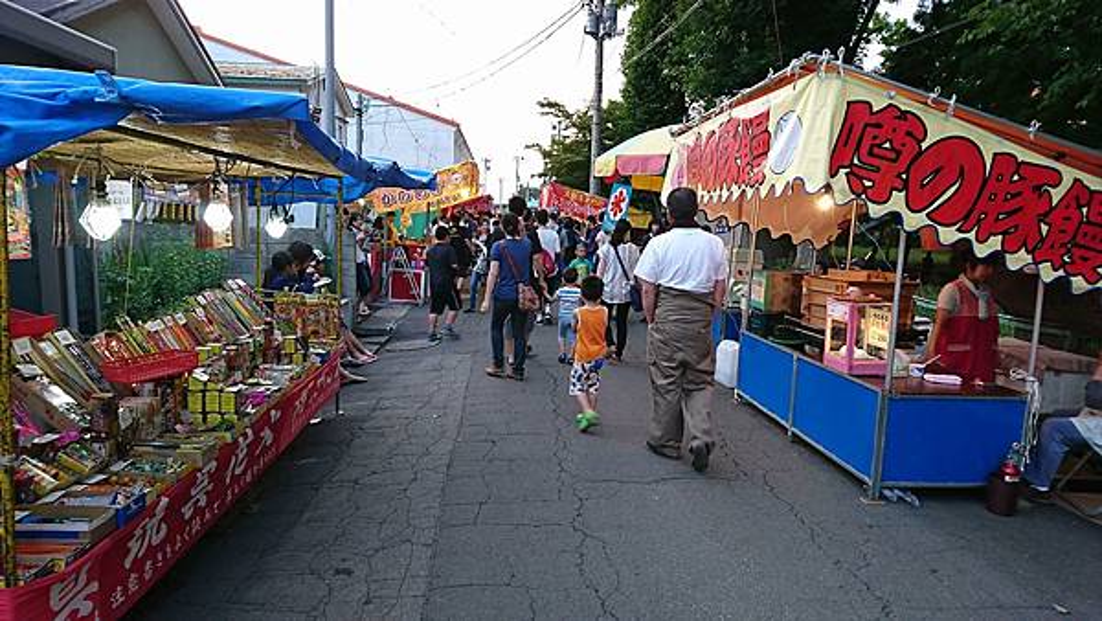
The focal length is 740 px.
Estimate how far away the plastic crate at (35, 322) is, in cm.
411.7
